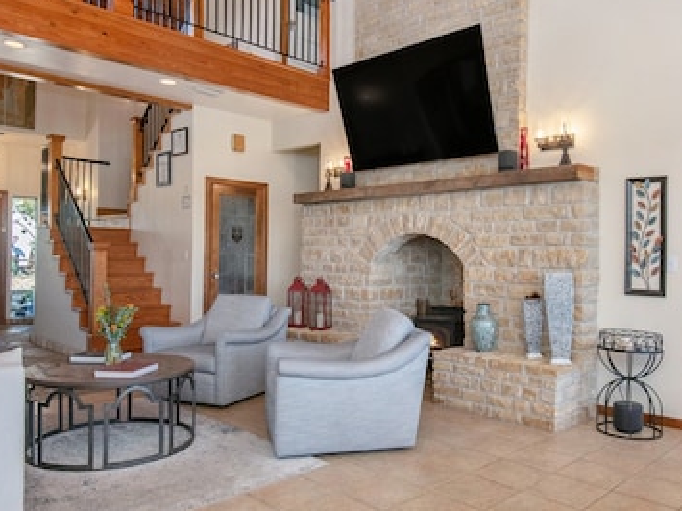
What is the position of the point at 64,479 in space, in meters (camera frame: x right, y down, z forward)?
(-1.56, 1.28, 3.77)

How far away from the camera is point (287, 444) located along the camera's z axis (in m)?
3.98

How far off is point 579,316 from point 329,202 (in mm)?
3094

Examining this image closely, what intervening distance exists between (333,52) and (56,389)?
485 cm

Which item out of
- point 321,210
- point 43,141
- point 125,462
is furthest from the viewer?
point 43,141

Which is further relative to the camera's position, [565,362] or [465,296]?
[465,296]

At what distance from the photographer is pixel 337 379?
156 inches

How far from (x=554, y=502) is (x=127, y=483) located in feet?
7.83

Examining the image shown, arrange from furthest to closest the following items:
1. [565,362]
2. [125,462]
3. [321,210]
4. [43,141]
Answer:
[43,141] > [321,210] > [565,362] > [125,462]

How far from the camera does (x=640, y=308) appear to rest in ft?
15.4

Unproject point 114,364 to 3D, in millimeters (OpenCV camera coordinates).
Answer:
(-1468, 706, 4253)

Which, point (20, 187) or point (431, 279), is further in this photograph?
point (20, 187)

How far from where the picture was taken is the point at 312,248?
713 cm

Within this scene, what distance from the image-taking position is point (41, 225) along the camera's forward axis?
347 inches

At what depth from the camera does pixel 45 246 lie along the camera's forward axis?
8626mm

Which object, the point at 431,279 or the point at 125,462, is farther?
the point at 431,279

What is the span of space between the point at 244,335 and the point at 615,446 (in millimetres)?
2993

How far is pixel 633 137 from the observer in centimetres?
468

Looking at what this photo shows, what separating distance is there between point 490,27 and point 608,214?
2.05m

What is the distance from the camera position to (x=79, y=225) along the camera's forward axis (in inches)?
310

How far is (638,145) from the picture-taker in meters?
4.65

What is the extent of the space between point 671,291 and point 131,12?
16.7ft

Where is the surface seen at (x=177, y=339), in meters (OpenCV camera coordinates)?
(-1.40, 0.72, 5.57)
